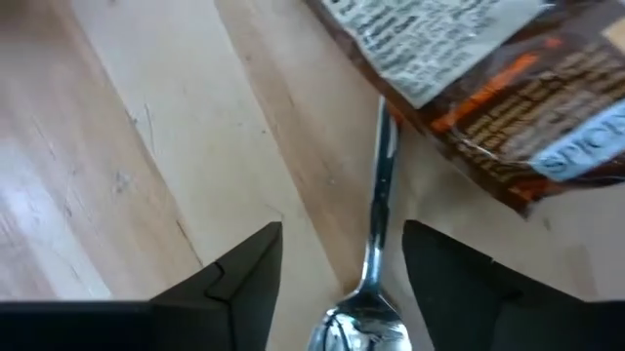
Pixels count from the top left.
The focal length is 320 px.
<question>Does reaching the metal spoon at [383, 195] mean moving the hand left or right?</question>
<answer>That's right.</answer>
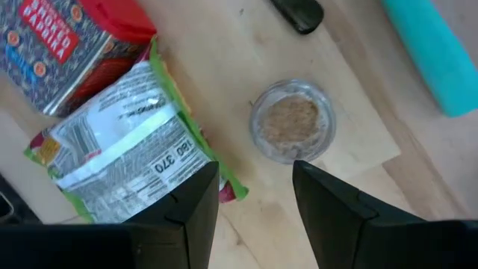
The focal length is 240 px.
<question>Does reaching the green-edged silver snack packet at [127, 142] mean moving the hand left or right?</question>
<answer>That's left.</answer>
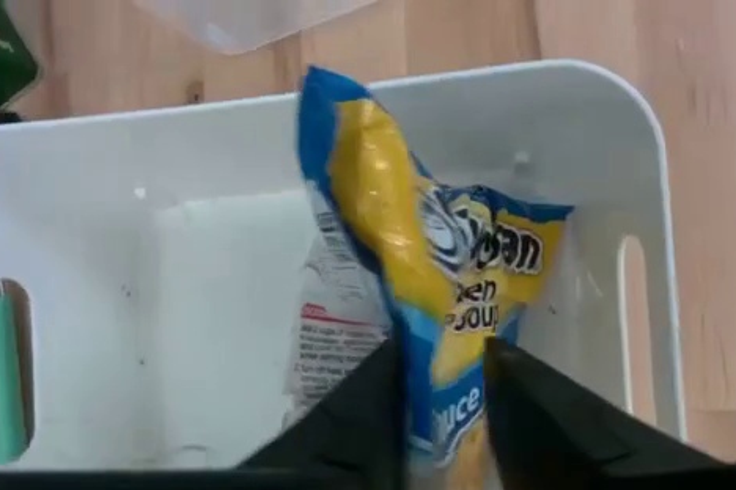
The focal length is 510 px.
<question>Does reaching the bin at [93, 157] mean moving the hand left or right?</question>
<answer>That's left.</answer>
